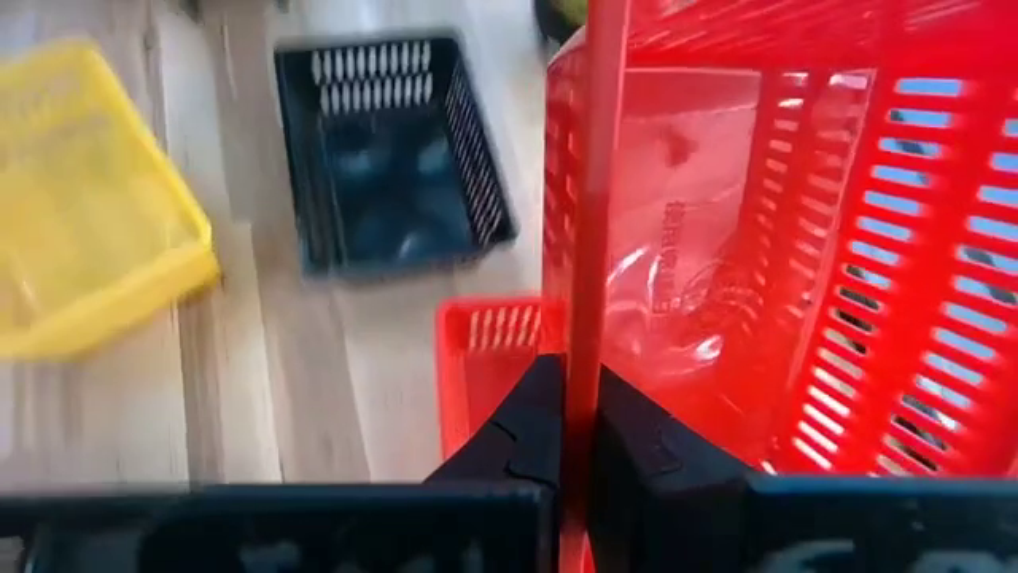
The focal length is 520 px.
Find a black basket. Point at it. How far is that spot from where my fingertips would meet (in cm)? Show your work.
Where the fingertips would meet: pixel (568, 376), depth ≈ 10.9 cm
Black basket: pixel (401, 206), depth ≈ 33.5 cm
Ahead = object depth - fingertip depth = 33.5 - 10.9 = 22.6 cm
Right of the fingertips ≈ -8.6 cm
Down from the fingertips ≈ -7.2 cm
Total distance = sqrt(ahead^2 + right^2 + down^2) = sqrt(22.6^2 + (-8.6)^2 + (-7.2)^2) = 25.2 cm
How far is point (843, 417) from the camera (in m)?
0.186
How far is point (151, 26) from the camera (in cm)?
35.8
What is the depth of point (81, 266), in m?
0.292
